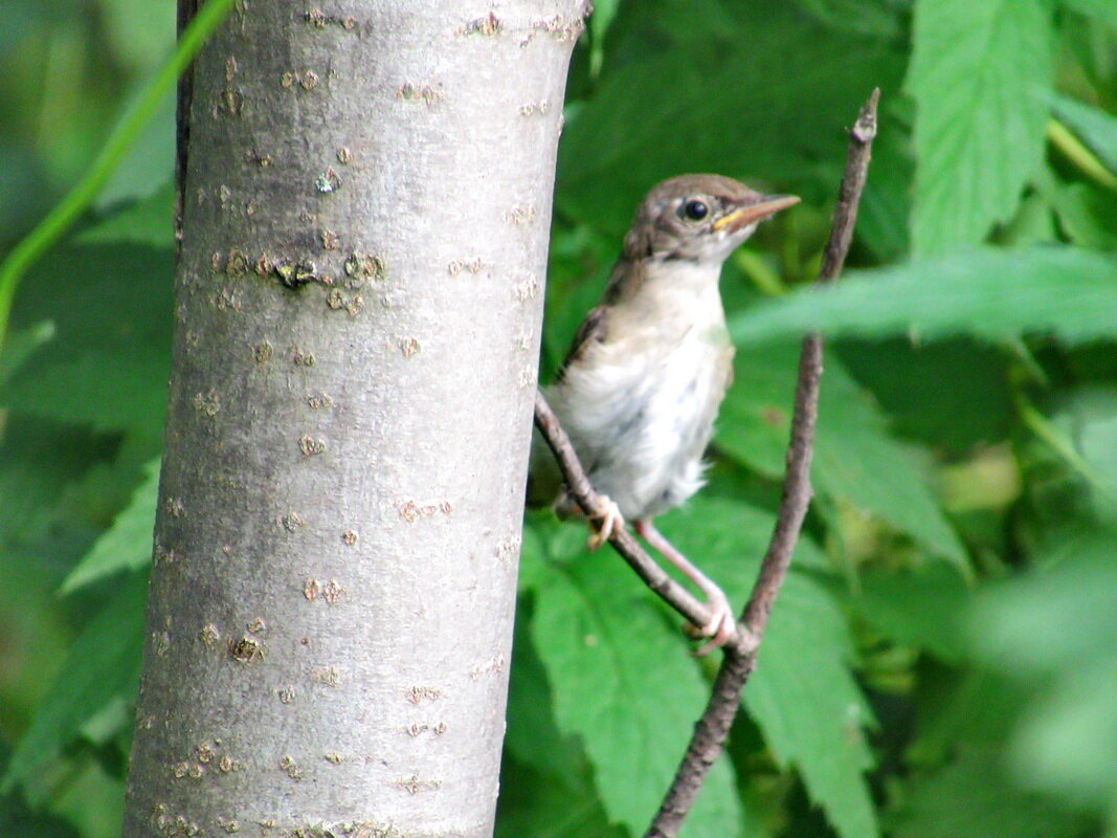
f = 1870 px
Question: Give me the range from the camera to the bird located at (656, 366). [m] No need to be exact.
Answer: 0.41 m

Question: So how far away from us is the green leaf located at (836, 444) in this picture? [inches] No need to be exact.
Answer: 15 in

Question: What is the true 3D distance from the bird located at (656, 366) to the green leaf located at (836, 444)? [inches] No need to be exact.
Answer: 2 in

